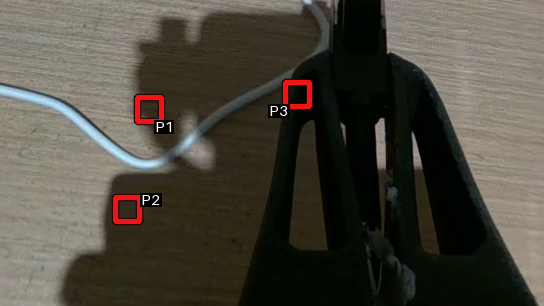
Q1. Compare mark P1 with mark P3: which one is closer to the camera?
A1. mark P3

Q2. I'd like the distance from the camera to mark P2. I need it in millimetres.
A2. 188

